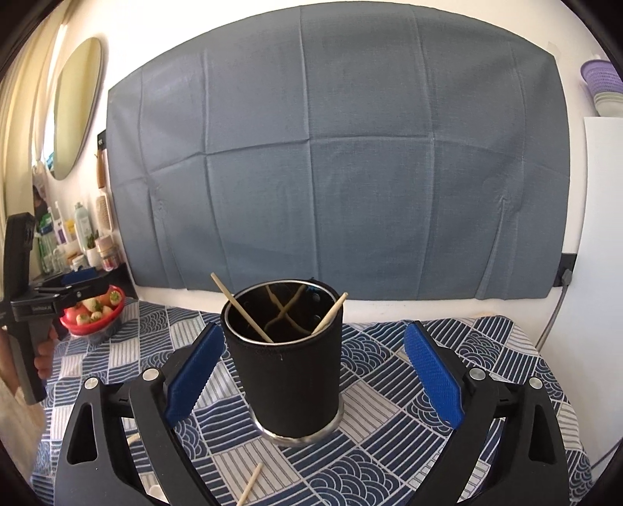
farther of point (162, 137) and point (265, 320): Point (162, 137)
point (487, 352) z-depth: 295 mm
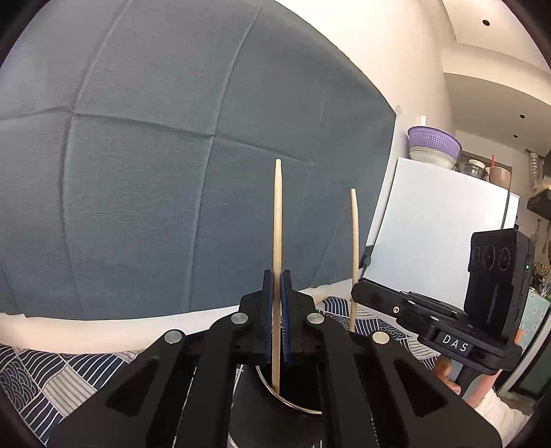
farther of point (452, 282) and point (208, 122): Point (452, 282)
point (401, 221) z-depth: 671 mm
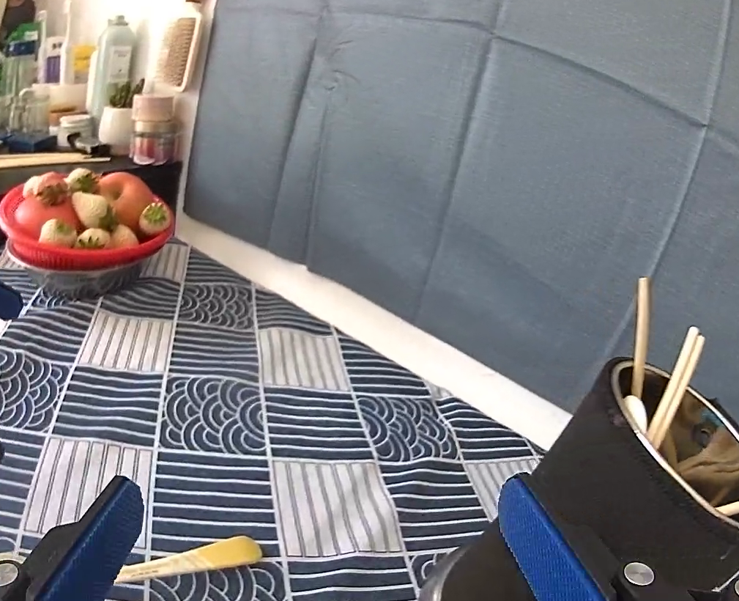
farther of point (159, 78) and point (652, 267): Point (159, 78)
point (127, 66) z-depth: 576 mm
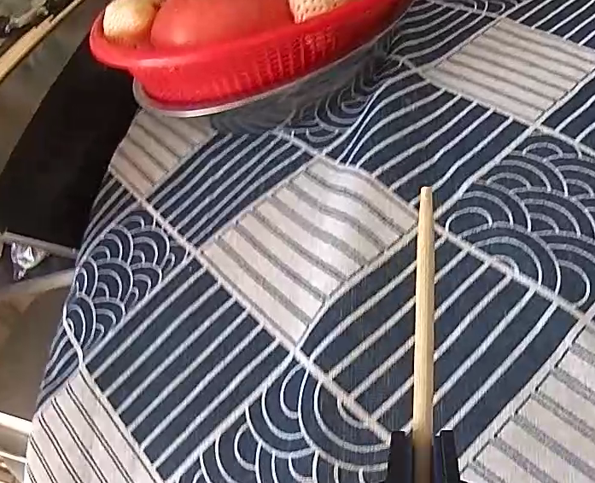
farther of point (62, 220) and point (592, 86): Point (62, 220)
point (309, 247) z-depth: 222 mm
